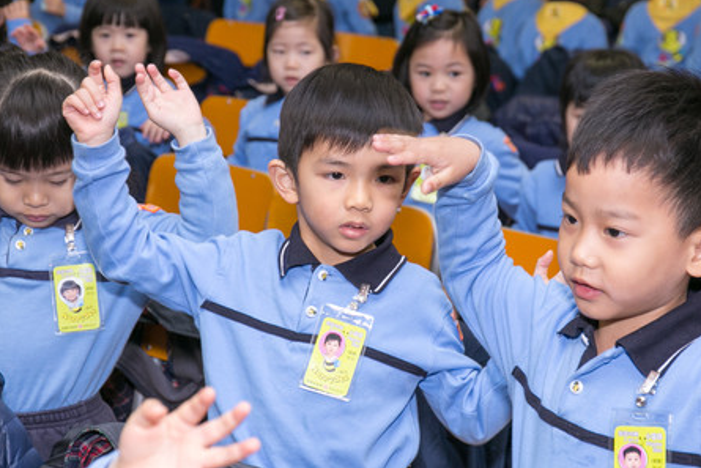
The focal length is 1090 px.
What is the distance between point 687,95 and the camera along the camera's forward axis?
1.80 m

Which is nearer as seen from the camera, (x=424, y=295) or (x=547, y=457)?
(x=547, y=457)

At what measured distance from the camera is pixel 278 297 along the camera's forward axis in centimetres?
220

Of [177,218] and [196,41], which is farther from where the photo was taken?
[196,41]

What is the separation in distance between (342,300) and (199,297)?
30cm

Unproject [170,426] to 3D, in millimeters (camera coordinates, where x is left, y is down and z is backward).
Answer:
(204, 218, -1244)

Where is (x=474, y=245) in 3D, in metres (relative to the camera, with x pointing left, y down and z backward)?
(-0.23, 0.02, -2.02)

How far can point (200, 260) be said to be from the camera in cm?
225

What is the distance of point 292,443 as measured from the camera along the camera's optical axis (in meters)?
2.16

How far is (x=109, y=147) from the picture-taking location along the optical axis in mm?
2101

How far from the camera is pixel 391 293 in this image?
7.24 feet

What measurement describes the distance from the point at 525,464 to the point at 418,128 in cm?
79

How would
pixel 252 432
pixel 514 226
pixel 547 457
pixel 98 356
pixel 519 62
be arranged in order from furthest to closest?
1. pixel 519 62
2. pixel 514 226
3. pixel 98 356
4. pixel 252 432
5. pixel 547 457

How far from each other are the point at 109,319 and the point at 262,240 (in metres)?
0.50

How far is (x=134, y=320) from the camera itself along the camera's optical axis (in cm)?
261

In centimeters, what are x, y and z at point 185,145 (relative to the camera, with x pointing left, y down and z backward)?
(36, -19, -235)

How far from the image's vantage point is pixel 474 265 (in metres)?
2.04

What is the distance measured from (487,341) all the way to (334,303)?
33 cm

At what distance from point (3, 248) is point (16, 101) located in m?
0.35

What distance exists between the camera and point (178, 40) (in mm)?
5278

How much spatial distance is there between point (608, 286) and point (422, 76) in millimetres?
2440

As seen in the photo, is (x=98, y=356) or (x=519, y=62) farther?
(x=519, y=62)

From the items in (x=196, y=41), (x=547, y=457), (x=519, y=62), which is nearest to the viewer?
(x=547, y=457)
